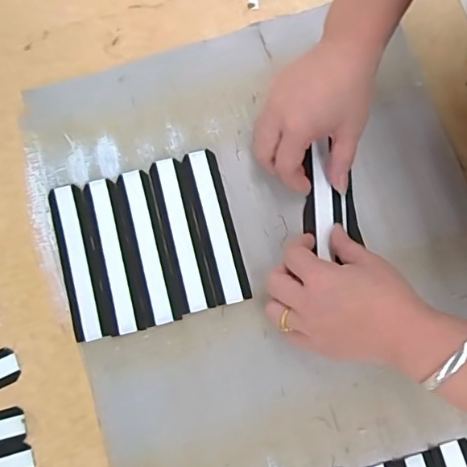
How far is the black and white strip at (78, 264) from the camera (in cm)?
42.7
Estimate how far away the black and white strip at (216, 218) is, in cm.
43.1
